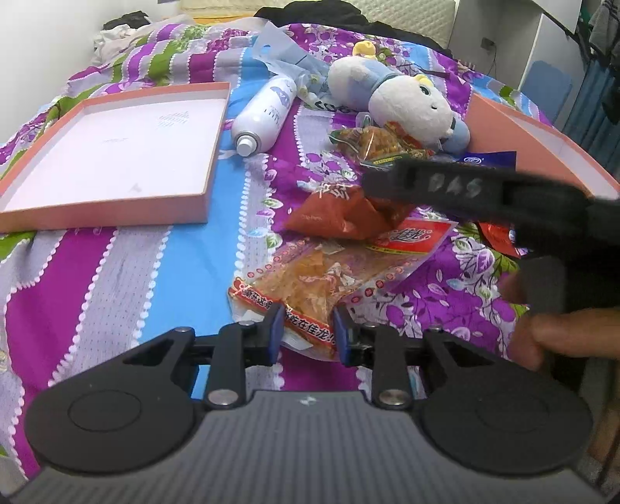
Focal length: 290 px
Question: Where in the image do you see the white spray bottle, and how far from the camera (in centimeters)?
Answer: (264, 116), 32.5 centimetres

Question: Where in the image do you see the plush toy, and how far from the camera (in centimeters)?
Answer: (407, 104), 36.6 centimetres

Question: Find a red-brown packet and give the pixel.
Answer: (341, 217)

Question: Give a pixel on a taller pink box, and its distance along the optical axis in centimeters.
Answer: (543, 135), 43.3 centimetres

